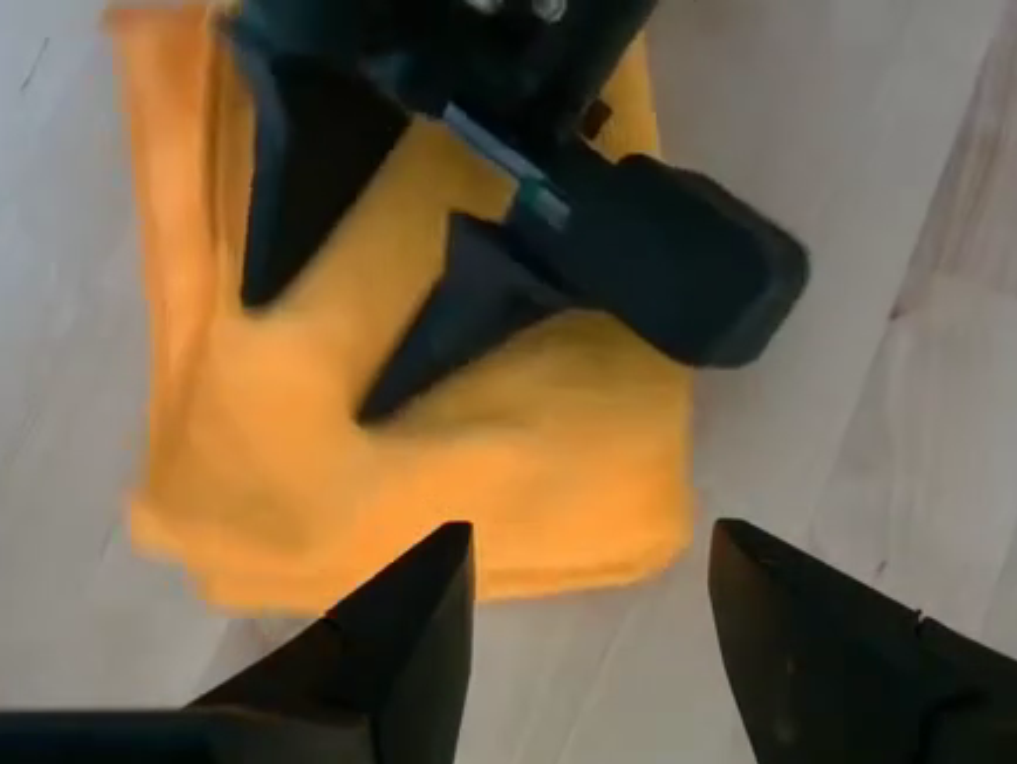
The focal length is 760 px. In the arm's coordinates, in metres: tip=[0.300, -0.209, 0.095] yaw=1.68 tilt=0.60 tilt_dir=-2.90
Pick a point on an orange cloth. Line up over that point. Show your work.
Orange cloth: pixel (289, 495)
Where the gripper would land: (584, 590)
Error right in the image ≈ -0.085 m
Error up in the image ≈ 0.027 m
Image right, in the arm's axes = (cos(yaw), sin(yaw)) = (cos(1.68), sin(1.68)) = (-0.109, 0.994)
Image up, in the arm's axes = (-sin(yaw), cos(yaw)) = (-0.994, -0.109)
Move = error right · image right + error up · image up = -0.085 · (-0.109, 0.994) + 0.027 · (-0.994, -0.109) = (-0.018, -0.087) m
Target = tip + move = (0.300, -0.209) + (-0.018, -0.087) = (0.282, -0.296) m
Length of the move = √((-0.018)² + (-0.087)²) = 0.089 m
Already lined up (within 0.02 m)? 0.089 ≥ 0.02, so no
